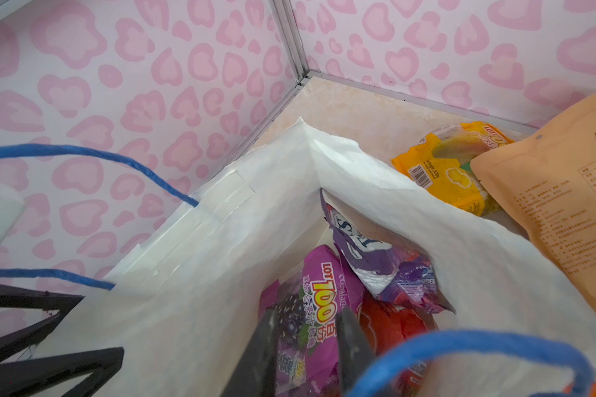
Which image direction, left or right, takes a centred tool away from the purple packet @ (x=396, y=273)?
Left

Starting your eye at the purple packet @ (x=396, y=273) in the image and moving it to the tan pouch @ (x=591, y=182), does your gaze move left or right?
Right

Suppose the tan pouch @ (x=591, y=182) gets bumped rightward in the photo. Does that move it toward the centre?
No

